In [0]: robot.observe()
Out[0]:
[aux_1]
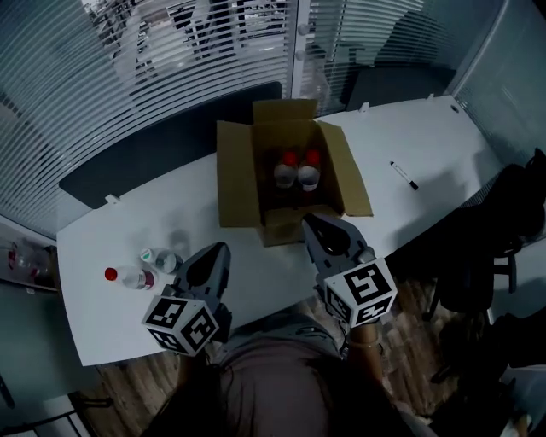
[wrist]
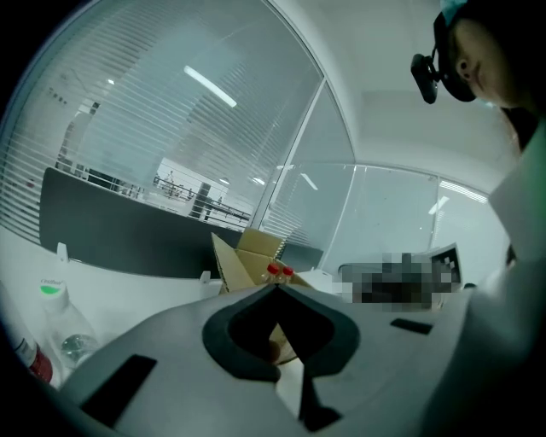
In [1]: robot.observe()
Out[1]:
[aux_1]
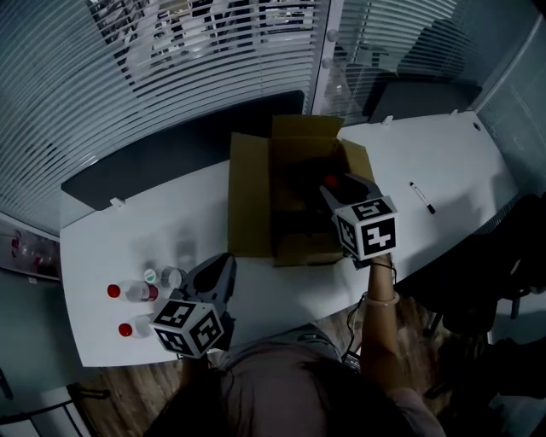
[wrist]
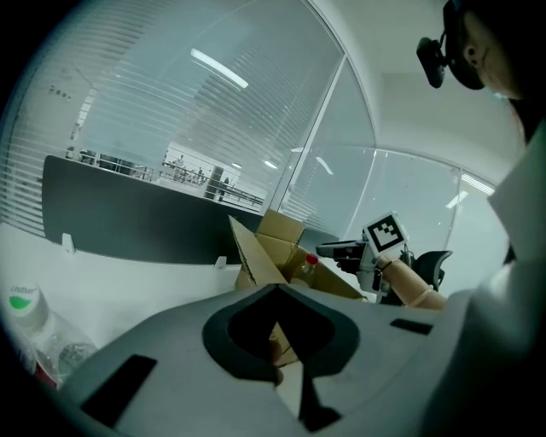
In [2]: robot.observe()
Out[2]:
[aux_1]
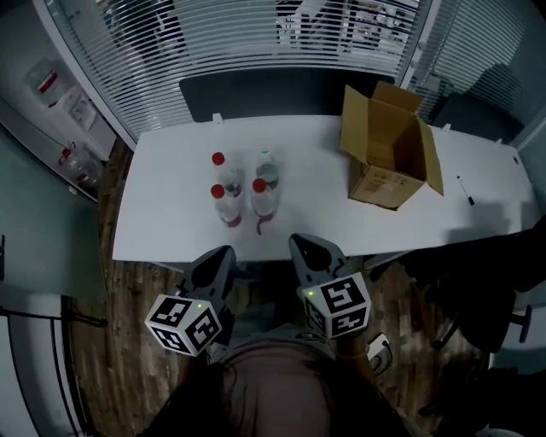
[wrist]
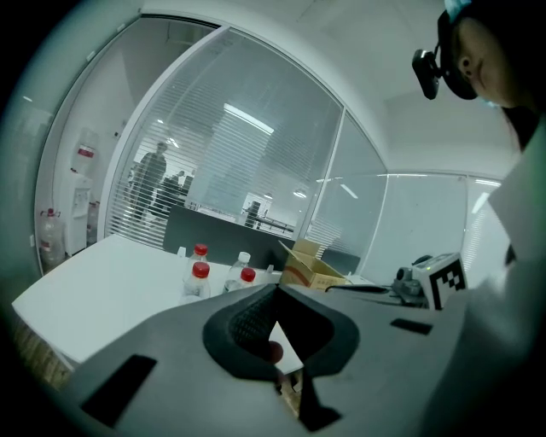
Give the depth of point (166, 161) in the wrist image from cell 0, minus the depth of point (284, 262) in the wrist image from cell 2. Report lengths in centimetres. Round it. -54 cm
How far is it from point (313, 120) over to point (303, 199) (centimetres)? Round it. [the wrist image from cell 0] 58 cm
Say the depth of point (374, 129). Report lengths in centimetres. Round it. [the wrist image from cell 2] 116 cm
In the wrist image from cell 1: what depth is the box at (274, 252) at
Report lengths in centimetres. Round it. 46 cm
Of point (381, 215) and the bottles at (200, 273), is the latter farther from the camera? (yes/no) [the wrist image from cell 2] no
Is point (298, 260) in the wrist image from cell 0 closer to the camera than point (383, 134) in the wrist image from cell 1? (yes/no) yes
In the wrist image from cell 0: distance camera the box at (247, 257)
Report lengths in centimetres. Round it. 46 cm
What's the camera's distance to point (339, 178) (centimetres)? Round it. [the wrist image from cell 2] 104 cm
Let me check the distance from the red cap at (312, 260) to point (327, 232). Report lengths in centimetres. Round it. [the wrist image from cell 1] 86 cm
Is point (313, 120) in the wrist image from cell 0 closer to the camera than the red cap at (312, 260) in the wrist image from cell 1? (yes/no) no
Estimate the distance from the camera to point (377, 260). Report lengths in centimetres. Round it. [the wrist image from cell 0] 121 cm
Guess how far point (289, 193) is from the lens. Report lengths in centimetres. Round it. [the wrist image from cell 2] 87 cm
